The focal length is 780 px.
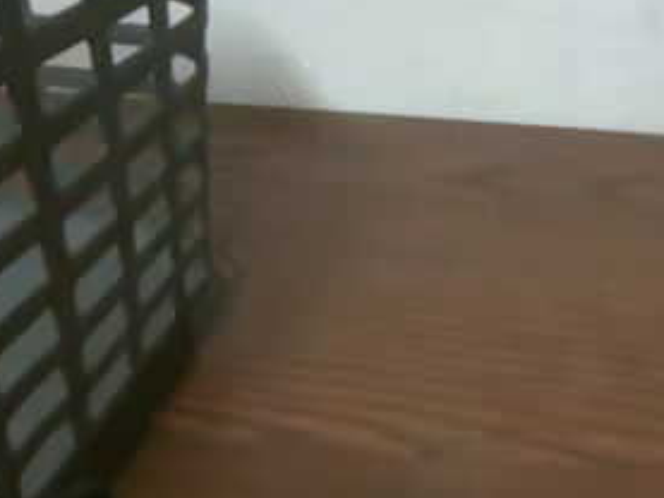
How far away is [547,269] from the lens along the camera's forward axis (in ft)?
1.39

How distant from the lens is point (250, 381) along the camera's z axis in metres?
0.36

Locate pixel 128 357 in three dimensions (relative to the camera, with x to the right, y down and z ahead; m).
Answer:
(-0.071, 0.039, 0.297)

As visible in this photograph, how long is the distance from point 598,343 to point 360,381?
0.386 ft

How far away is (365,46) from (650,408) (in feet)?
1.15

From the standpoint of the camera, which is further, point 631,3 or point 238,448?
point 631,3

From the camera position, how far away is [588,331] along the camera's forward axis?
0.38m

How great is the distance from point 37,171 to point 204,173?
0.12 m

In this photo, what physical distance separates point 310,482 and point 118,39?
17.3 cm

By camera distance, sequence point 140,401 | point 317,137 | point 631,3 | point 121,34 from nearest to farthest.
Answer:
1. point 121,34
2. point 140,401
3. point 631,3
4. point 317,137

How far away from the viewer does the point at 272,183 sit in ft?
1.72

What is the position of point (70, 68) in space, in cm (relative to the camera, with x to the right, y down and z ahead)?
(-6.9, -4.9, 22.7)

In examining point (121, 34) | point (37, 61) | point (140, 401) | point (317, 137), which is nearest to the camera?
point (37, 61)

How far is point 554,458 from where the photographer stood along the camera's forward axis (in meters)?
0.31

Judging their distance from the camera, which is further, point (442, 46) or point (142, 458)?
point (442, 46)

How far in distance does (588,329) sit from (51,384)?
244 millimetres

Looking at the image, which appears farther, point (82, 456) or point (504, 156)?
point (504, 156)

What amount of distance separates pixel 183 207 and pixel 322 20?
29.9 centimetres

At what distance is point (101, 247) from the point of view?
10.25 inches

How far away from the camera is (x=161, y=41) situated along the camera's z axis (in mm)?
275

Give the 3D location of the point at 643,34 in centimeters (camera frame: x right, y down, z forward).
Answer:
(21.7, -15.1, 51.6)

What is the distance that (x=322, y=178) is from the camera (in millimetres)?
528

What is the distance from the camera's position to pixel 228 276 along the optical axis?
0.43 metres
